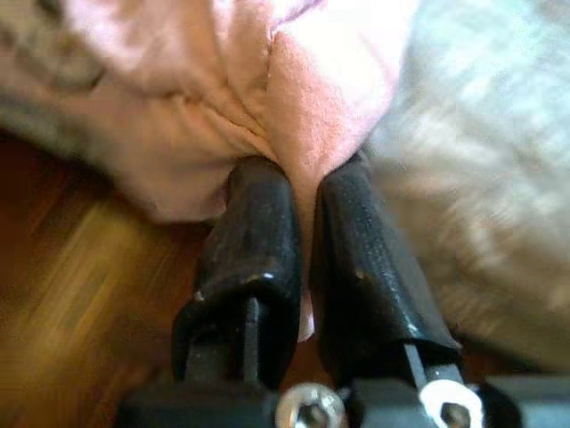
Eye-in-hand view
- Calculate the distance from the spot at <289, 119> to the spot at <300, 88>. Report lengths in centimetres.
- 0.7 cm
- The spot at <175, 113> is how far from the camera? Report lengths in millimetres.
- 90 mm
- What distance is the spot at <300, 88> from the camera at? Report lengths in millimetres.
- 71 mm
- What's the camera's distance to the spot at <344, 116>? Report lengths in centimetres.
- 7.3 cm
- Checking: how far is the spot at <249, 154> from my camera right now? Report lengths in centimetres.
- 8.1 cm
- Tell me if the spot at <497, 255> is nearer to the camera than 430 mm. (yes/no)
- yes
